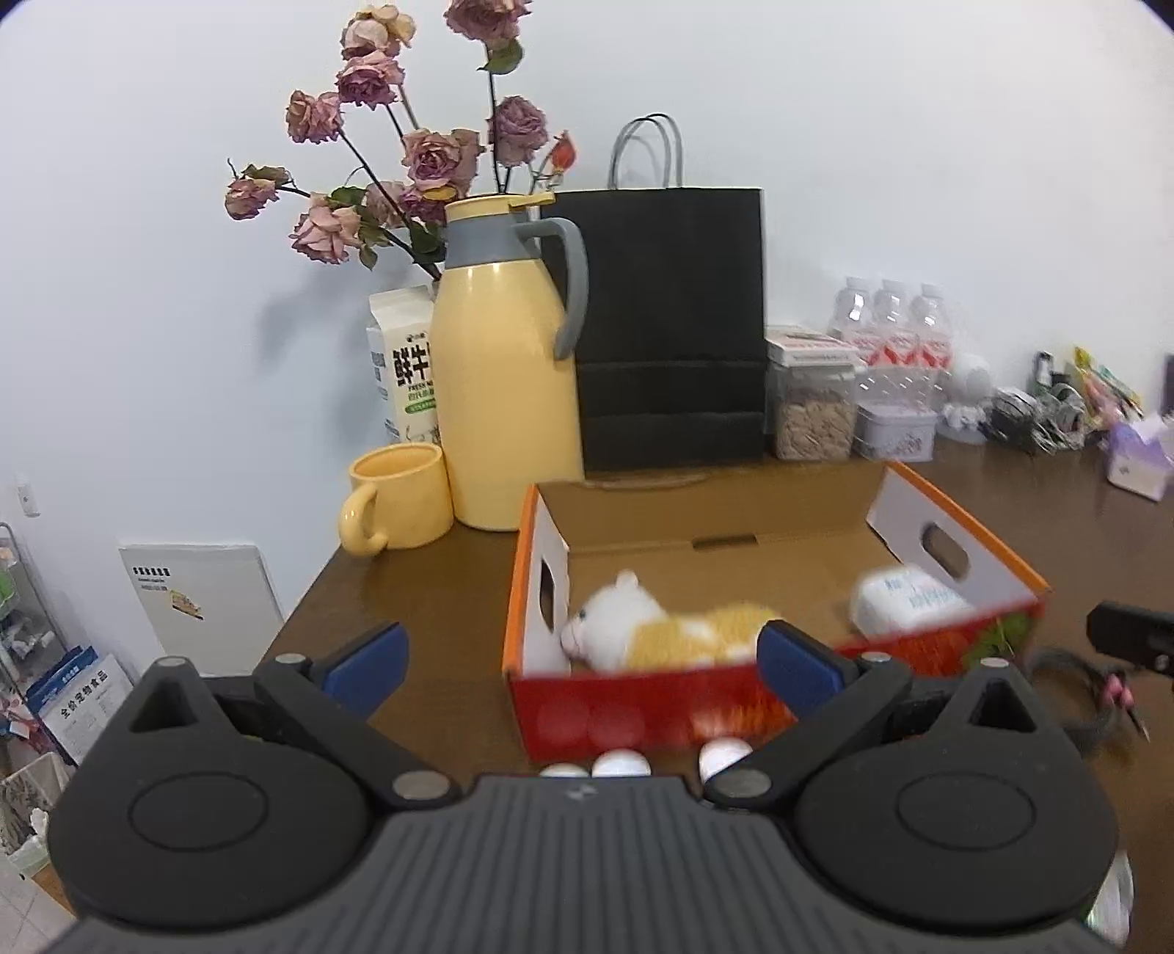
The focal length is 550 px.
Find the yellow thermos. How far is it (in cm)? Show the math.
Location: (507, 397)
Edge pixels: (431, 361), (575, 363)
Size in pixels = sqrt((575 - 431)^2 + (363 - 361)^2) = 144 px
Actual size: about 13.3 cm
Distance = focal length * actual size / size in pixels = 550 * 13.3 / 144 = 50.8 cm
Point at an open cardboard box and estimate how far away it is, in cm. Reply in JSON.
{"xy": [947, 514], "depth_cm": 36.4}
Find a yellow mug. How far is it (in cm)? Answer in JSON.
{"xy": [400, 496], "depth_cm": 48.9}
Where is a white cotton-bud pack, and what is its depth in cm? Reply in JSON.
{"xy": [907, 599], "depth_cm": 30.7}
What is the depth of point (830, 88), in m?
0.547
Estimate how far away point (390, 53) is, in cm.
39.2
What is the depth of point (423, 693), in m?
0.331
